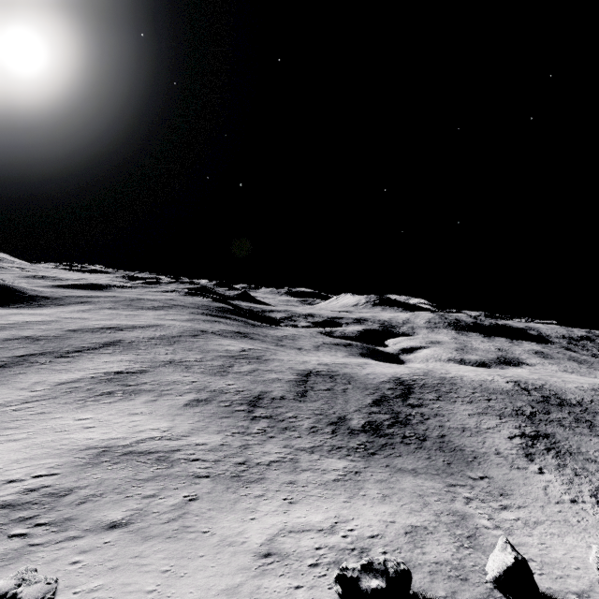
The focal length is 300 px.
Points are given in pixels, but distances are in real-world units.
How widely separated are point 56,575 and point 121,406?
25239 millimetres

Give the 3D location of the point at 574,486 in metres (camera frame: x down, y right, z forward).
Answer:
(19.16, 28.19, 30.73)

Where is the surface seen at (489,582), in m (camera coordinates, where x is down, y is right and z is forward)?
(14.92, 9.99, 15.78)

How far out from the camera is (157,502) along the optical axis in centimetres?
1816

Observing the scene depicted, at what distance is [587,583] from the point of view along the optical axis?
1700cm

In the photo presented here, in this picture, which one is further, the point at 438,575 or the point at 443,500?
the point at 443,500

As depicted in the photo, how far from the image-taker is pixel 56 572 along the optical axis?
12328 mm

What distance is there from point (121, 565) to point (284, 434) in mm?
21186

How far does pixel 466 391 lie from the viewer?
57.7m

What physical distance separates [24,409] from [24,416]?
329 cm

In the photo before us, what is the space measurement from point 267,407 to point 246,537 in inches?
933

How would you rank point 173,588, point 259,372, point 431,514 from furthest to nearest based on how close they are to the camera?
point 259,372 → point 431,514 → point 173,588

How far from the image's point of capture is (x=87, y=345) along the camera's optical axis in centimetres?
6222

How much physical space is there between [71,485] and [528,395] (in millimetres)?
72763

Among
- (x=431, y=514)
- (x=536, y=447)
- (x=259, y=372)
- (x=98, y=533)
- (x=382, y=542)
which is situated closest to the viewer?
(x=98, y=533)

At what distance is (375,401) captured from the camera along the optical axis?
47.8 m

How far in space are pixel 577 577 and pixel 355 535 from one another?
1297 cm

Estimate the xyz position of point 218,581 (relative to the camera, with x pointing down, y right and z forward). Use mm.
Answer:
(12101, -3472, 12844)

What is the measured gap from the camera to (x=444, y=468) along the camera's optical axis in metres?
31.7

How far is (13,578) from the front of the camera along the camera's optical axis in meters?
11.5

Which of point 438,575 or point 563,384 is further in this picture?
point 563,384

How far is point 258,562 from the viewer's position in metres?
14.4

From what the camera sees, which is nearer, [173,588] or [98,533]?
[173,588]
